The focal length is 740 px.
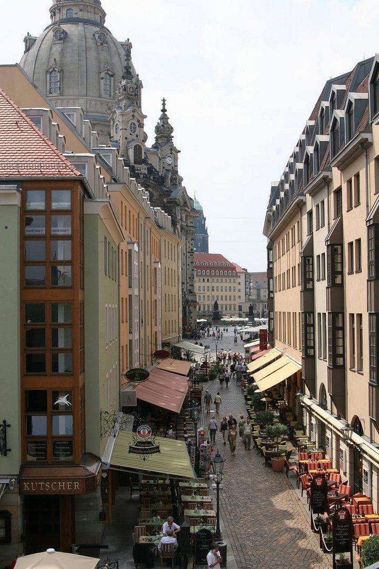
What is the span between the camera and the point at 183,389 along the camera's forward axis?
4006 cm

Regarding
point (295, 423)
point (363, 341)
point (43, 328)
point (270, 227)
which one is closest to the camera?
point (43, 328)

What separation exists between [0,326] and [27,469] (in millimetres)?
3635

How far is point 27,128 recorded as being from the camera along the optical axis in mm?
20828

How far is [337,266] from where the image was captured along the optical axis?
2655cm

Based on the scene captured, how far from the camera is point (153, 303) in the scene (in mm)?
50406

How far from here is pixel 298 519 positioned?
23031mm

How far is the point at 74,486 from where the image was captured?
60.1 ft

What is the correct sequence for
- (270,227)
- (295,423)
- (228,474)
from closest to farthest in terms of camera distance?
1. (228,474)
2. (295,423)
3. (270,227)

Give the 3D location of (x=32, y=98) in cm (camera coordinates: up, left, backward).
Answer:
(722, 612, -2869)

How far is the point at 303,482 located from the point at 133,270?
14079 mm

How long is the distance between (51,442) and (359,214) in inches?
465

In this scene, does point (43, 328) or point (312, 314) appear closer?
point (43, 328)

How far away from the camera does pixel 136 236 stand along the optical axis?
39438 millimetres

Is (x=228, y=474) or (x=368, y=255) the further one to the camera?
(x=228, y=474)

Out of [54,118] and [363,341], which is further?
[54,118]

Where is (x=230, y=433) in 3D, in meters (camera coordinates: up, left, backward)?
(-6.85, -1.88, -33.97)

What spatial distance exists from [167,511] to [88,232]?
28.8 ft

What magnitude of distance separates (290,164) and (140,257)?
11.5m

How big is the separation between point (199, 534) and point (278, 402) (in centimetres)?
2700

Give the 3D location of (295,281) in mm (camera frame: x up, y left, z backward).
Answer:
(193, -5976, -41531)

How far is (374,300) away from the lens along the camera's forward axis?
20375 millimetres

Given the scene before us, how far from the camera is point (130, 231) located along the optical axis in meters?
36.2
